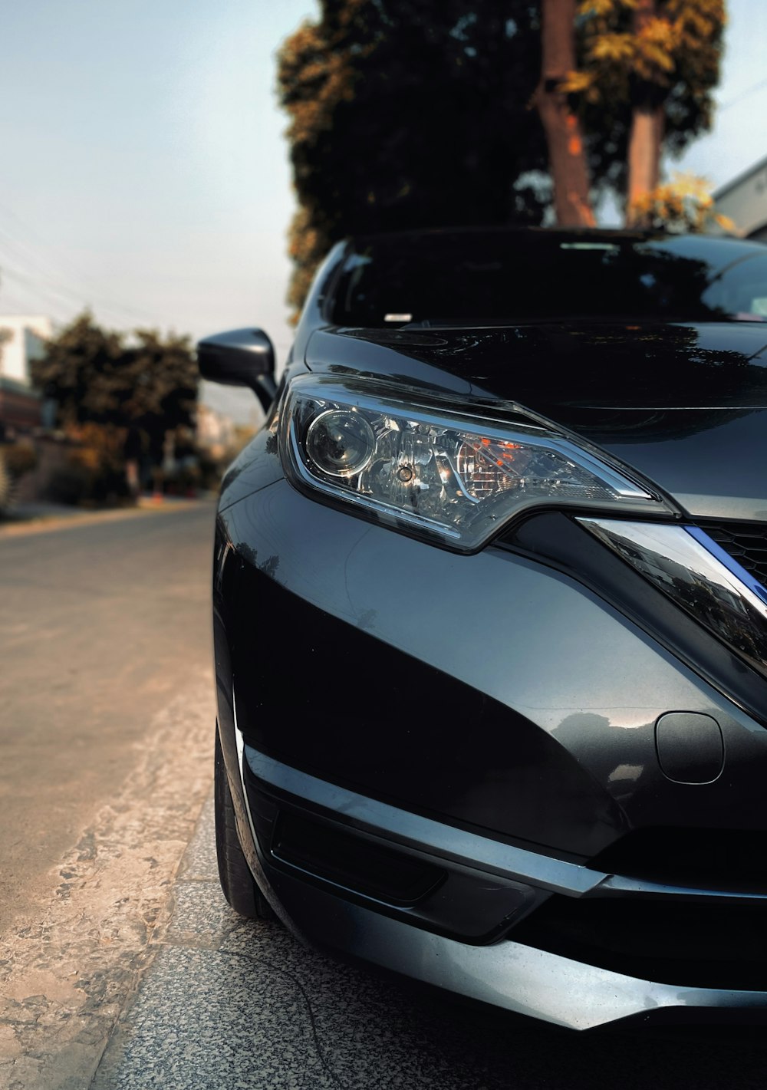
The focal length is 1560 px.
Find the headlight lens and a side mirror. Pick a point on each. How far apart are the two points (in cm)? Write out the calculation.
Headlight lens: pixel (440, 461), depth ≈ 217.7 cm
Side mirror: pixel (240, 362), depth ≈ 306.0 cm
Offset in the image plane ≈ 43.5 cm
Depth offset = 306.0 - 217.7 = 88.3 cm
Total distance = √(offset in the image plane² + depth offset²) = √(43.5² + 88.3²) = 98.4 cm
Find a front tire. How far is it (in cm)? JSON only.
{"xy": [233, 851], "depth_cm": 247.5}
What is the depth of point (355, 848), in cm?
212.4
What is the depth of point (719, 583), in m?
2.041
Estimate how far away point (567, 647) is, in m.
2.027
